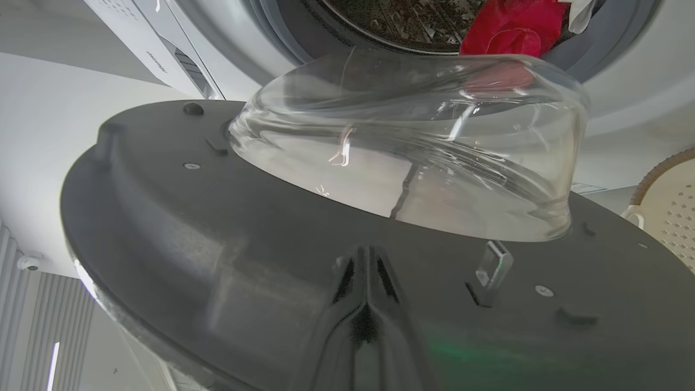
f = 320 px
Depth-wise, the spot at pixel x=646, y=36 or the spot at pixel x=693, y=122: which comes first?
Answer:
the spot at pixel x=646, y=36
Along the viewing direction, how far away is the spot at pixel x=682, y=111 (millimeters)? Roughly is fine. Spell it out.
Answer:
three hundred thirty-eight millimetres
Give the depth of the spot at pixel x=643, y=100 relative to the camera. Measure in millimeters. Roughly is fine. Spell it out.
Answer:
three hundred forty-six millimetres
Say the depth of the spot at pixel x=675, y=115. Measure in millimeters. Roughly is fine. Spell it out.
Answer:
three hundred forty-eight millimetres
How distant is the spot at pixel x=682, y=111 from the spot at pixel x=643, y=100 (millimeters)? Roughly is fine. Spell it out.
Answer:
forty-four millimetres
